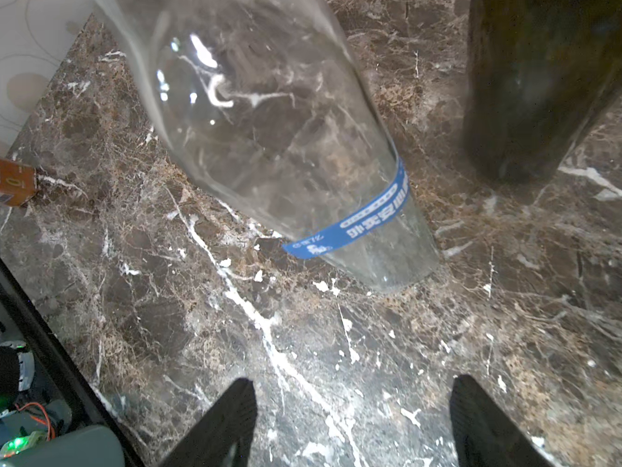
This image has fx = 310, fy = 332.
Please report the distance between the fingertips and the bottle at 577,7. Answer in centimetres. It's 12.8 cm.
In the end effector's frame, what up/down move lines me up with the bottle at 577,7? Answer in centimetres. The gripper should go 9.9 cm up.
